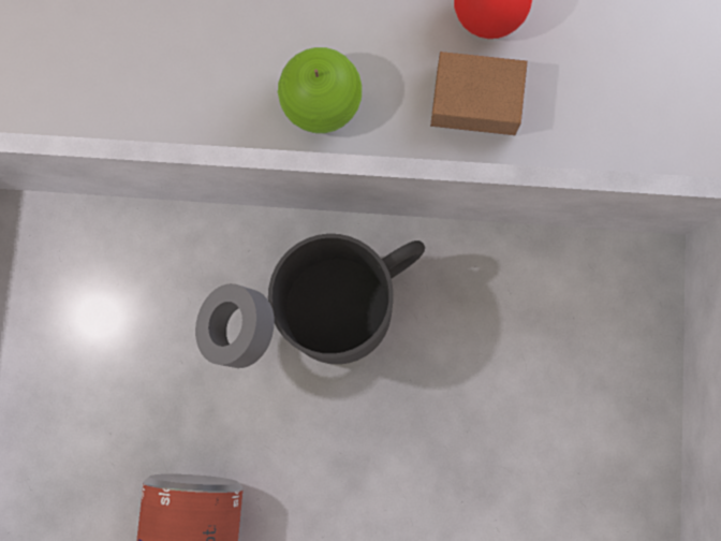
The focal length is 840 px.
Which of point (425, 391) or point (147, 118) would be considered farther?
point (147, 118)

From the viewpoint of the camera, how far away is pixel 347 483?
2.167 feet

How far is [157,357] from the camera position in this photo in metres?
0.680

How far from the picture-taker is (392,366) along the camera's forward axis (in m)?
0.674

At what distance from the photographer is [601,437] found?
2.170ft

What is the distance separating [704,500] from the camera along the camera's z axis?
0.607m

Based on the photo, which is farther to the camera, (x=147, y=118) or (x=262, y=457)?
(x=147, y=118)

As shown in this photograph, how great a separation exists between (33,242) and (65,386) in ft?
0.409

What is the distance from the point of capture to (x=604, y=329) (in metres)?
0.675

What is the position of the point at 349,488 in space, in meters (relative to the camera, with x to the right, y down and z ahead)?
(-0.009, 0.171, 0.660)

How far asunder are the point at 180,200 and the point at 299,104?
0.430ft

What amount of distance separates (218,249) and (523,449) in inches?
11.50

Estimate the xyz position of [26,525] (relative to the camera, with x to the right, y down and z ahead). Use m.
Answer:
(-0.265, 0.202, 0.661)

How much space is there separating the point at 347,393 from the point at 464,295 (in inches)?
4.83

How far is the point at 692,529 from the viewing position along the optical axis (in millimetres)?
625

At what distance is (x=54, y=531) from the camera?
0.660 meters
